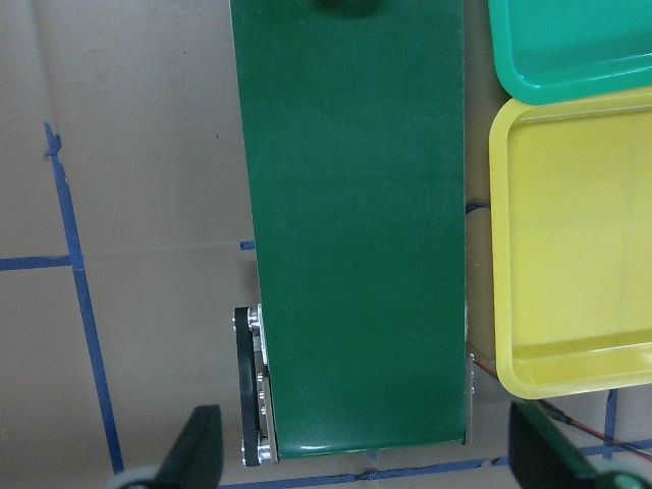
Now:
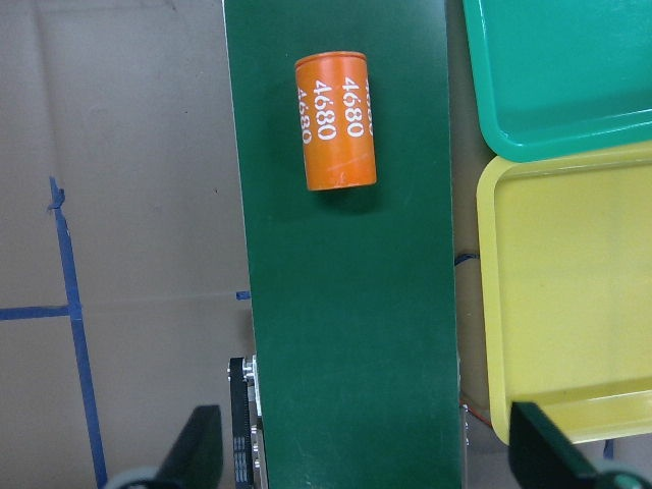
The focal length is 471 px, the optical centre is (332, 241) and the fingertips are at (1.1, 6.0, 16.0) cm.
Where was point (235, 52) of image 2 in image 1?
out of view
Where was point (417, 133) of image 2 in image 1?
[430, 74]
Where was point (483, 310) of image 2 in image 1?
[492, 261]
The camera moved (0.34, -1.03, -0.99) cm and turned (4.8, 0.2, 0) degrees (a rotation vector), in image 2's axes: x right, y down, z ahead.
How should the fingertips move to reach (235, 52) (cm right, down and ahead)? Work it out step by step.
Match in image 1: out of view, so can't triangulate
Depth by eye: about 31.0 cm
Right of the camera = (x - centre x) * depth / focal length = (235 - 332) * 31.0 / 471 = -6.4 cm
Down from the camera = (y - centre y) * depth / focal length = (52 - 241) * 31.0 / 471 = -12.4 cm
Offset = (right, down, depth) - fingertips = (-6.4, -12.4, 31.0) - (1.1, 6.0, 16.0) = (-7.5, -18.4, 15.0) cm
Between the fingers? no
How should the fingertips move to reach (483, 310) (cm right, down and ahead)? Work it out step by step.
Match in image 1: (492, 261)
Lens distortion: small
With the camera's turn undone = (492, 261) rotated by (-4.8, -0.2, 0) degrees = (491, 301)
Shift in y = 301 - 310 = -9 px, too small to triangulate
Depth by eye: about 39.3 cm
Right of the camera = (x - centre x) * depth / focal length = (483 - 332) * 39.3 / 471 = 12.6 cm
Down from the camera = (y - centre y) * depth / focal length = (310 - 241) * 39.3 / 471 = 5.8 cm
Offset = (right, down, depth) - fingertips = (12.6, 5.8, 39.3) - (1.1, 6.0, 16.0) = (11.5, -0.2, 23.3) cm
Between the fingers? no
